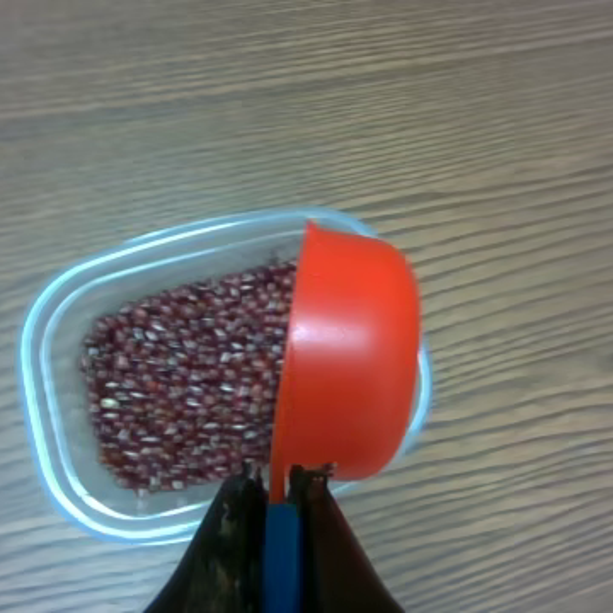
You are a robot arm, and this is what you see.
Tell me if the orange scoop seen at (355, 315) is further right than the fingers. Write 1 for yes and 0 for no. 1
Is the bowl seen at (211, 247) positioned to the left or right of the gripper in this frame? Left.
What's the along-axis gap between the gripper tips and the bowl seen at (211, 247)? 6.1 inches.
Give me the depth of the orange scoop. 4.5 inches.
